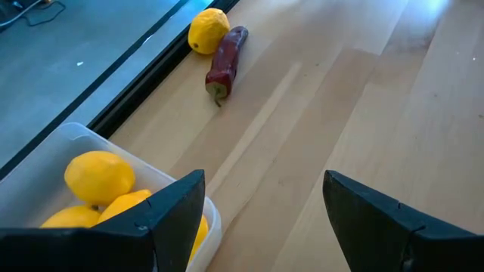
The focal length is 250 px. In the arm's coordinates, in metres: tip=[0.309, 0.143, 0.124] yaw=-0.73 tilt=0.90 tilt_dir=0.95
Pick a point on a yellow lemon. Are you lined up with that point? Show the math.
Yellow lemon: at (78, 216)
Spot straight below the gripper: (276, 235)
Error right in the image ≈ -0.169 m
Error up in the image ≈ 0.011 m
Image right, in the arm's axes = (cos(yaw), sin(yaw)) = (cos(-0.73), sin(-0.73)) = (0.745, -0.667)
Image up, in the arm's axes = (-sin(yaw), cos(yaw)) = (0.667, 0.745)
Move = error right × image right + error up × image up = -0.169 × (0.745, -0.667) + 0.011 × (0.667, 0.745) = (-0.119, 0.121) m
Goal = tip + move = (0.309, 0.143) + (-0.119, 0.121) = (0.190, 0.264) m
Length of the move = √((-0.119)² + 0.121²) = 0.170 m
Lined up (within 0.02 m)? 0.170 ≥ 0.02, so no
